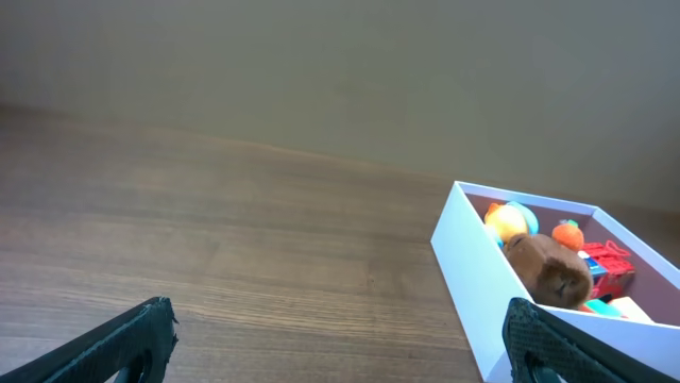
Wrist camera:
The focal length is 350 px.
Tell me the distance from the camera to pixel x=318, y=49.
21.3 inches
How distant is pixel x=318, y=49 from pixel x=266, y=62?
3.4 inches
ok so pixel x=259, y=146 and pixel x=251, y=197, which one is further away from the camera in this shot
pixel x=259, y=146
what is distance of pixel x=291, y=344 to the camera
11.1 inches
Need depth of pixel x=266, y=62 from the camera.
21.6 inches
